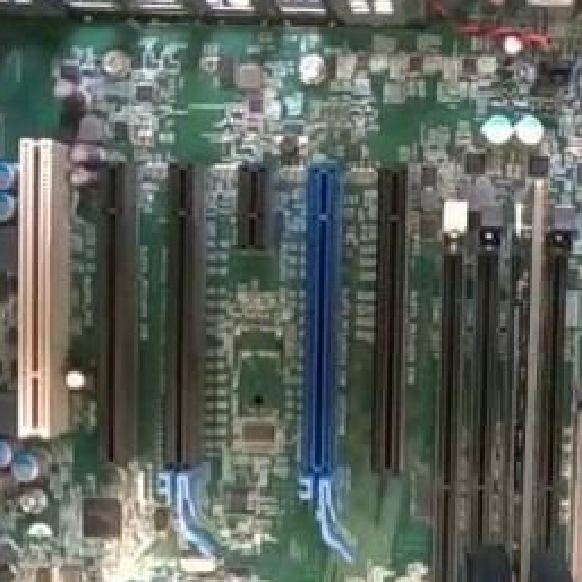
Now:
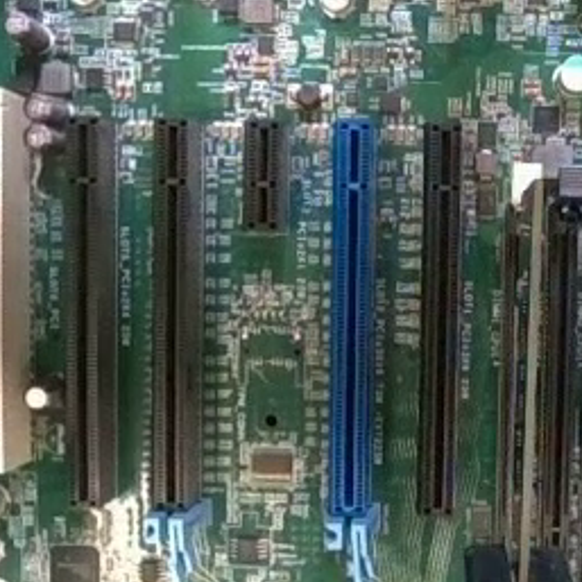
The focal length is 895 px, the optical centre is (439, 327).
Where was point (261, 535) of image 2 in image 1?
[250, 490]
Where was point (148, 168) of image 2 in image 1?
[163, 201]
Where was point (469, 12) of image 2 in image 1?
[416, 79]
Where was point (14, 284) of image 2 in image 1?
[58, 291]
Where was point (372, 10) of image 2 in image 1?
[339, 77]
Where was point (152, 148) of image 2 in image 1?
[166, 185]
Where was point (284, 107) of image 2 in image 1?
[269, 154]
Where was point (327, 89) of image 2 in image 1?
[303, 139]
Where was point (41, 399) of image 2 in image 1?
[79, 381]
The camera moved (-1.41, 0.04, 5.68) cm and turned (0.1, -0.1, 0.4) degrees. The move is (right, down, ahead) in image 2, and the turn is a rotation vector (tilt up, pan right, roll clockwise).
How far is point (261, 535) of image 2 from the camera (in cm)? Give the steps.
In image 1: (250, 490)
Lens distortion: small
Corrected for the turn = (250, 490) rotated by (-0.1, 0.1, -0.4) degrees = (253, 493)
Parallax in y = 493 - 535 = -42 px
Pixels from centre = 493 - 327 = 166 px
Depth = (focal length × move down - pixels from centre × move ahead) / parallax = (895 × 0.04 - 166 × 5.68) / (-42) = (35.8 - 942.88) / (-42) = -907.08 / (-42) = 21.6 cm
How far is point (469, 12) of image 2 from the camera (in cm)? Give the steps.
In image 1: (416, 79)
Lens distortion: small
Corrected for the turn = (416, 79) rotated by (-0.1, 0.1, -0.4) degrees = (416, 81)
Parallax in y = 81 - 12 = 69 px
Pixels from centre = 81 - 327 = -246 px
Depth = (focal length × move down - pixels from centre × move ahead) / parallax = (895 × 0.04 - (-246) × 5.68) / 69 = (35.8 - (-1397.28)) / 69 = 1433.08 / 69 = 20.8 cm
